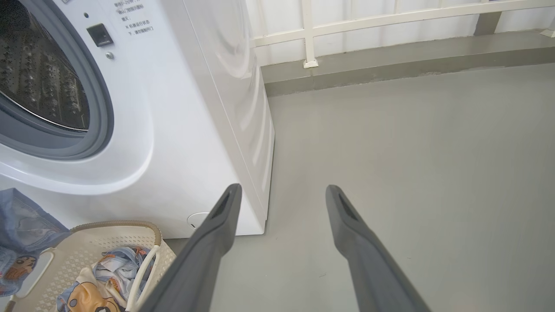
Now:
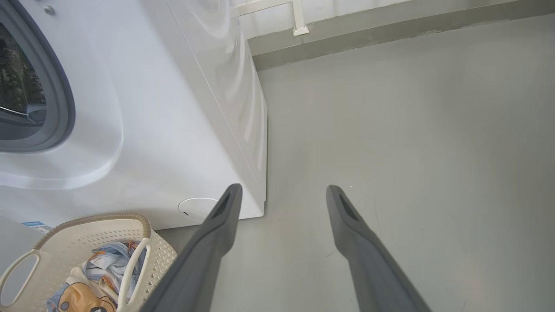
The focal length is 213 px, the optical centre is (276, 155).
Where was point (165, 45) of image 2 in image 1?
[199, 88]
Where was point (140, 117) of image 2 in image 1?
[169, 140]
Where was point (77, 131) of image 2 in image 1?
[112, 145]
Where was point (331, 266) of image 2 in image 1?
[323, 287]
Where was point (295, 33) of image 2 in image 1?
[305, 65]
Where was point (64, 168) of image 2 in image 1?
[92, 176]
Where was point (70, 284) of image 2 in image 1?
[80, 283]
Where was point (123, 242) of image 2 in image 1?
[132, 247]
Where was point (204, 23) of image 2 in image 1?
[228, 65]
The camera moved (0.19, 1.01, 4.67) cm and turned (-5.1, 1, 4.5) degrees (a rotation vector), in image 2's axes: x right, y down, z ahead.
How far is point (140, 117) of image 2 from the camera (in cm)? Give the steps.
Same point in image 1: (169, 140)
Lens distortion: small
Corrected for the turn = (169, 140) rotated by (5.1, -1, -4.5) degrees = (162, 129)
Shift in x = 162 − 140 = 22 px
Pixels from centre = 162 − 276 = -114 px
Depth = (focal length × move right − pixels from centre × move ahead) / shift = (213 × 0.19 − (-114) × 4.67) / 22 = (40.47 − (-532.38)) / 22 = 572.85 / 22 = 26.0 cm
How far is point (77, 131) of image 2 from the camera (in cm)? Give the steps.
Same point in image 1: (112, 145)
Lens distortion: too large to triangulate
Depth ≈ 27.7 cm
